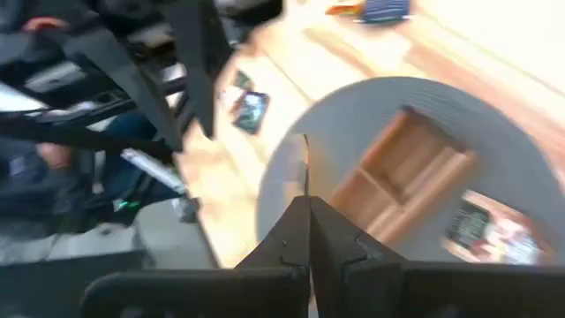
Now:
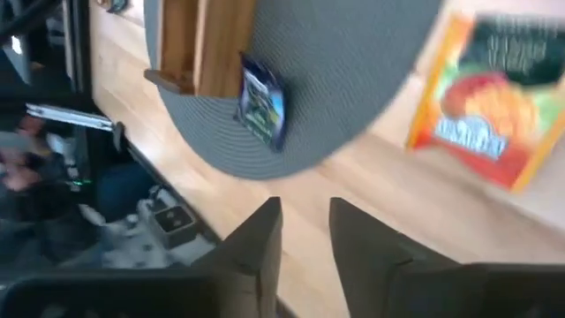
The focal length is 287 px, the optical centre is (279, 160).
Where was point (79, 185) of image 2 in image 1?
[122, 205]
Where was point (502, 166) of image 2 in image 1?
out of view
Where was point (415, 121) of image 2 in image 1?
out of view
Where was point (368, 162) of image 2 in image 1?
out of view
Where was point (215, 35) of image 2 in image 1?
hidden
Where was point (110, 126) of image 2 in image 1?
[182, 190]
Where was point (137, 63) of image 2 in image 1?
[242, 180]
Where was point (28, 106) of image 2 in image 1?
[126, 150]
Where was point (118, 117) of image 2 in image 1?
[197, 193]
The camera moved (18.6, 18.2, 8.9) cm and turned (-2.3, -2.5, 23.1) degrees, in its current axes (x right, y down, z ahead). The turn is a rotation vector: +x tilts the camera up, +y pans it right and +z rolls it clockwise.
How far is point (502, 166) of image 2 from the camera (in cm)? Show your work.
Same point in image 1: out of view, so can't triangulate
Estimated depth ≈ 14.2 cm
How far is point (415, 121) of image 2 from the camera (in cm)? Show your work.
Same point in image 1: out of view, so can't triangulate
Estimated depth ≈ 16.6 cm
